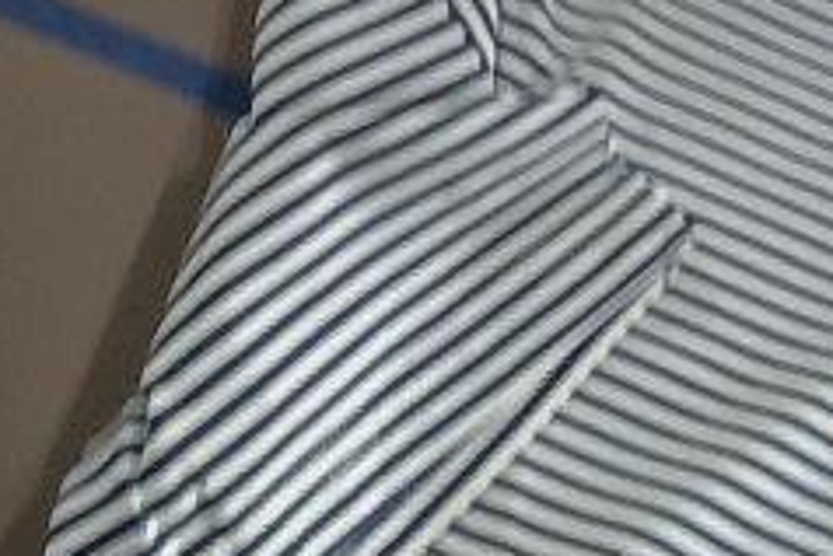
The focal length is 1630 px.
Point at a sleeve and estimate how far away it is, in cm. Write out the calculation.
Pixel: (425, 246)
Edges: (199, 230), (593, 364)
Span in the image = sqrt((593 - 199)**2 + (364 - 230)**2) = 416 px
Actual span ~ 9.0 cm
Distance = focal length * actual span / span in the image = 1630 * 9.0 / 416 = 35.3 cm
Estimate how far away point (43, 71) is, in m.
0.346
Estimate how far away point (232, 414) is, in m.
0.331
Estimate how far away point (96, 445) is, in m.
0.326
